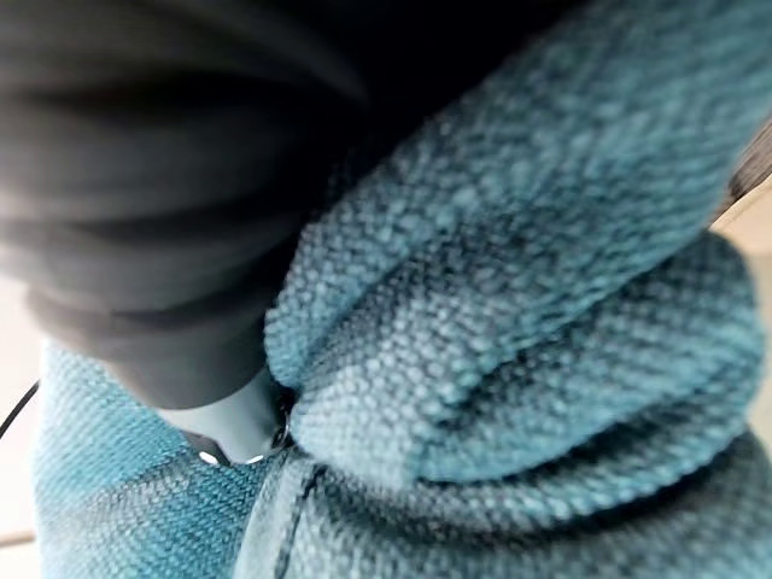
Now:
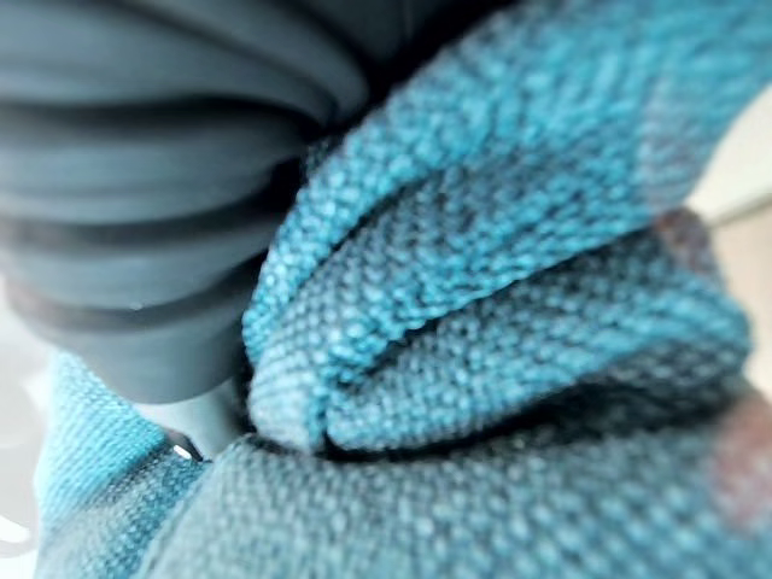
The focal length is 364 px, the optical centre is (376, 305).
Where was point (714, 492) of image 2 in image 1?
out of view
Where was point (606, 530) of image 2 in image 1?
out of view
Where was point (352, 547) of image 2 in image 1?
out of view
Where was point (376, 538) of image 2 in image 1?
out of view
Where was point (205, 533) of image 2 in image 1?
out of view
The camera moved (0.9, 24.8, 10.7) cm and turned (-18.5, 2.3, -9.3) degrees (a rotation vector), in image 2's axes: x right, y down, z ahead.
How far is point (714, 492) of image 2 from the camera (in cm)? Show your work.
In image 1: out of view, so can't triangulate
Estimated depth: about 3.5 cm
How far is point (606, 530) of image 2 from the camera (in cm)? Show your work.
In image 1: out of view, so can't triangulate
Estimated depth: about 3.6 cm
